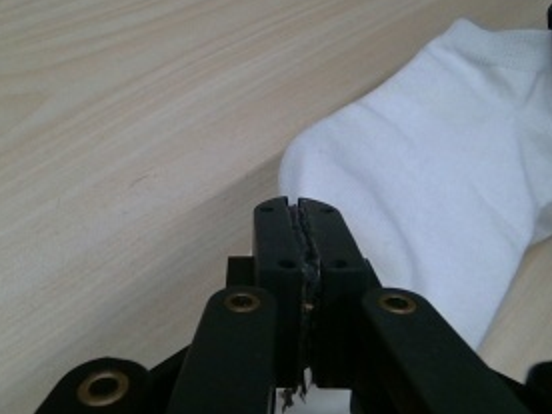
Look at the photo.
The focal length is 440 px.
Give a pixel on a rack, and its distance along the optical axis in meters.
Can't see any rack

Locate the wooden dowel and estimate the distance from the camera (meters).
No wooden dowel in view

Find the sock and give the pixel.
(443, 185)

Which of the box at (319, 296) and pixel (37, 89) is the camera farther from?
Box not found

